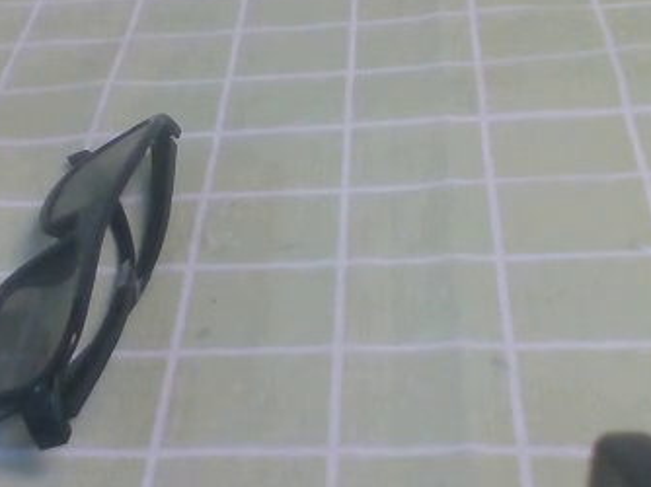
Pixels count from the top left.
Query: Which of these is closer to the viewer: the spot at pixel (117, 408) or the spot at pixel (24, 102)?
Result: The spot at pixel (117, 408)
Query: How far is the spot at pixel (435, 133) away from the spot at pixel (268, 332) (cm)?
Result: ~11.8 centimeters
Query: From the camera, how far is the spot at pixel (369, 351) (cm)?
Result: ~34.7 centimeters
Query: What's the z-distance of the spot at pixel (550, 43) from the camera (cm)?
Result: ~47.9 centimeters
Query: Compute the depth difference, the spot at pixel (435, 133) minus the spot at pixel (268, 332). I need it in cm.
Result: ~7.9 centimeters
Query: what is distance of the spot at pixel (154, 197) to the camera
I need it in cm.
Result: ~40.2 centimeters
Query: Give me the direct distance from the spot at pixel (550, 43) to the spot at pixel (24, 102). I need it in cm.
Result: ~21.2 centimeters
